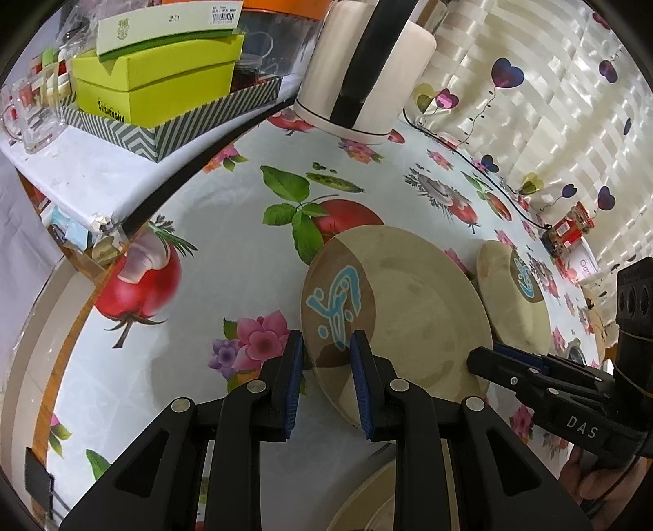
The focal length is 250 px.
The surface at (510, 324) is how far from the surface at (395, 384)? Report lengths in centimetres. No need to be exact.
21 centimetres
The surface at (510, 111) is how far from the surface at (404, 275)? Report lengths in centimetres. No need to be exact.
44 centimetres
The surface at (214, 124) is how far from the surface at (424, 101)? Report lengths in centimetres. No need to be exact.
38 centimetres
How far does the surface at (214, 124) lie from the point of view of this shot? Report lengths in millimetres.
218 millimetres
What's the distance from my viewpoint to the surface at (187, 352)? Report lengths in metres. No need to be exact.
0.12 metres
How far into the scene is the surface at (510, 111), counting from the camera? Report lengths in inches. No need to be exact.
12 inches
